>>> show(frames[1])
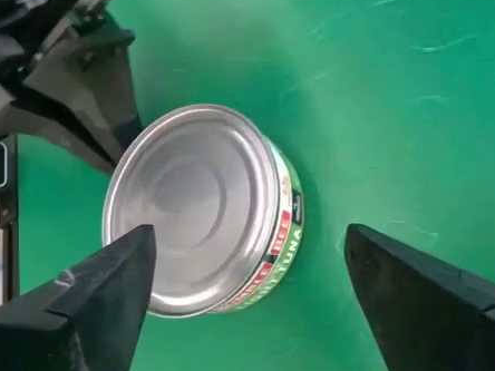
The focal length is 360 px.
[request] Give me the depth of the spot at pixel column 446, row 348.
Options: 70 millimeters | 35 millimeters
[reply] 70 millimeters
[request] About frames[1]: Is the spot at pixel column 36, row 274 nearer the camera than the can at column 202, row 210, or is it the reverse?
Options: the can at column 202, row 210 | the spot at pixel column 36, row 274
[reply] the can at column 202, row 210
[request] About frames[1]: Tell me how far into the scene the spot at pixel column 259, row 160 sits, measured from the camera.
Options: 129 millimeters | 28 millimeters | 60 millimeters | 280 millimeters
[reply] 129 millimeters
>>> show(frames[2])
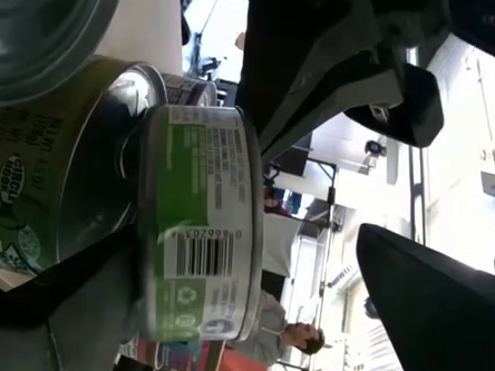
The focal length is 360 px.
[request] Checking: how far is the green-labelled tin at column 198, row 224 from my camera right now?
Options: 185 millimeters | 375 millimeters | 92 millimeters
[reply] 92 millimeters
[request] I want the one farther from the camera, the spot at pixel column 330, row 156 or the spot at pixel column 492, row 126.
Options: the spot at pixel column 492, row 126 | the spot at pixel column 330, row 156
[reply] the spot at pixel column 330, row 156
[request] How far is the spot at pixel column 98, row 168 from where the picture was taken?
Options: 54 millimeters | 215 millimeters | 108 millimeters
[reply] 108 millimeters
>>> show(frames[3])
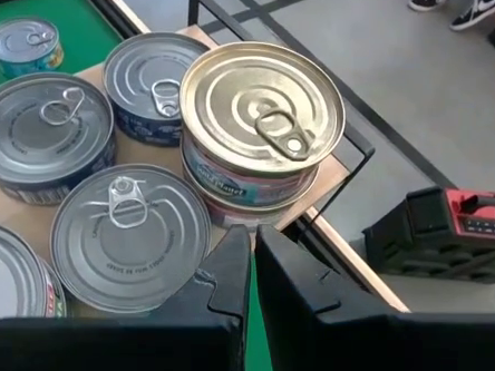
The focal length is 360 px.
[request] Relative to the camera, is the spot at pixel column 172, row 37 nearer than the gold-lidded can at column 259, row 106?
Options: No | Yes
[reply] No
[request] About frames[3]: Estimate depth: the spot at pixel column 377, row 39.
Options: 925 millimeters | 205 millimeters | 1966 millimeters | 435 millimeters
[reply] 1966 millimeters
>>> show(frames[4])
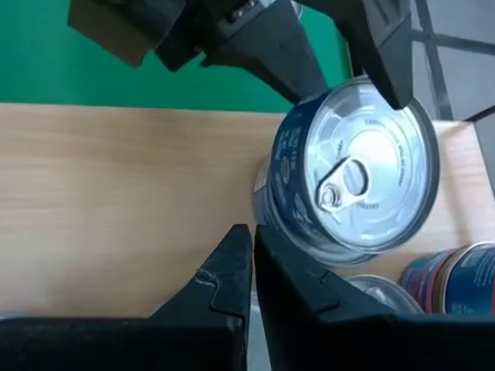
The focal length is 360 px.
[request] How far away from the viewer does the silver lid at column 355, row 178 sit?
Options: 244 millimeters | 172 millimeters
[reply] 172 millimeters
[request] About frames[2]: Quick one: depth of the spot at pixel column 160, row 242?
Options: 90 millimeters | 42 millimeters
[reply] 90 millimeters
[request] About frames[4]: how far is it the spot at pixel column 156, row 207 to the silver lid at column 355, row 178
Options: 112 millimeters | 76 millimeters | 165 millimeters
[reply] 112 millimeters
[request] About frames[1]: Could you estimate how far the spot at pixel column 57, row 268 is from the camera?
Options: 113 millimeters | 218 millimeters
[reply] 218 millimeters
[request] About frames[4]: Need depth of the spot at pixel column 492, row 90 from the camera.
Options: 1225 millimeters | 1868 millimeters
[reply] 1868 millimeters
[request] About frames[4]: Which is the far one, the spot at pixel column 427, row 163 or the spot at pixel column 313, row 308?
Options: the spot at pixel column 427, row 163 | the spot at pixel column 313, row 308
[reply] the spot at pixel column 427, row 163
